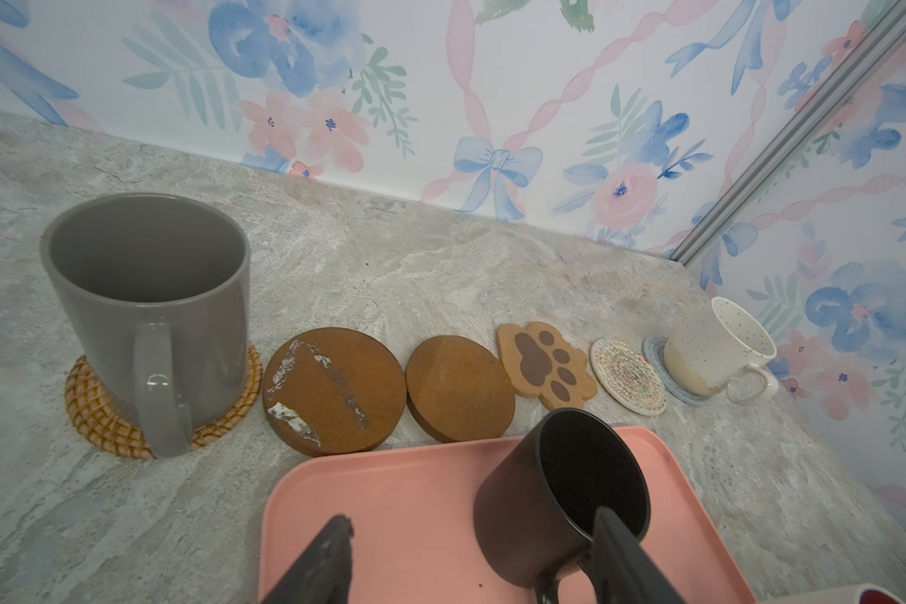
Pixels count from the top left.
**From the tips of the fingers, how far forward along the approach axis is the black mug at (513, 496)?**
Around 10.1 cm.

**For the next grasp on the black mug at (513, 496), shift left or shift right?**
Right.

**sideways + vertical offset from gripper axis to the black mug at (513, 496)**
3.1 cm to the right; 11.0 cm down.

